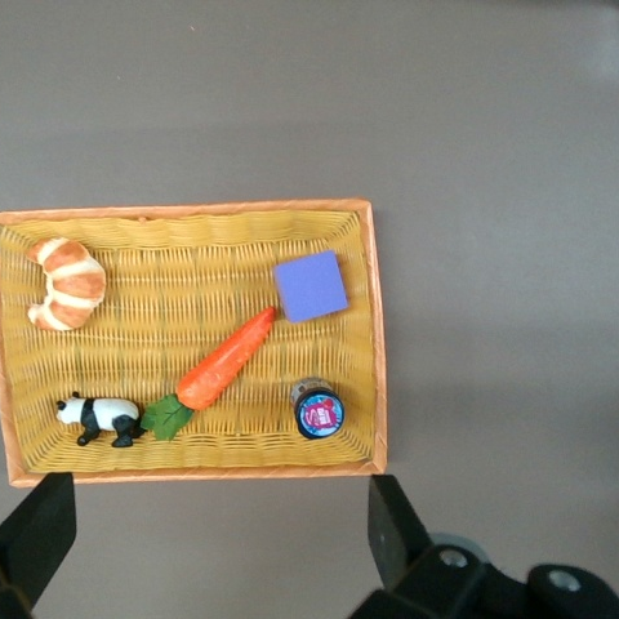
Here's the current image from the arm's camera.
how much to nudge the hand left or right for the croissant
Report lengths in centimeters. Format: JSON Use signs: + is left. Answer: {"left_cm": 17.4}
how much to nudge the hand left or right for the basket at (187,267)
Report lengths in centimeters. Format: JSON Positive means left. Answer: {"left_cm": 6.4}
Estimate the vertical offset, in the tool frame, from the end-effector axis to the croissant. Report lengths in centimeters. Format: JSON Use signs: + is up. Answer: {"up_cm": 7.1}
wrist view, how much up or down to line the jaws with the basket? Report lengths in centimeters. Format: JSON Count up as positive. Answer: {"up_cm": 8.0}
I'd like the distance from the camera to the basket. Report lengths in centimeters. Format: JSON Answer: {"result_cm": 56.4}
Compute the depth of the croissant in camera coordinates. Report lengths in centimeters. Format: JSON Answer: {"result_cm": 51.5}
